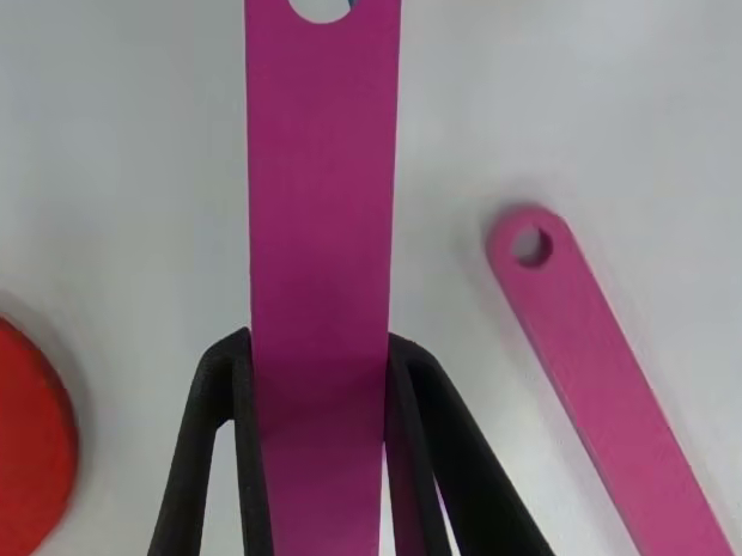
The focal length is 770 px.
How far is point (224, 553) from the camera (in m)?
0.19
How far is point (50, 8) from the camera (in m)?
0.17
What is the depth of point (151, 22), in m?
0.17
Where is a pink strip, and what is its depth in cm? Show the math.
Pixel: (549, 286)
Edge pixels: (595, 464), (668, 427)
Size in the image = sqrt((668 - 595)^2 + (464 - 427)^2) = 82 px
Actual size: about 1.8 cm
Distance from the camera = focal length * actual size / size in the image = 770 * 1.8 / 82 = 16.9 cm
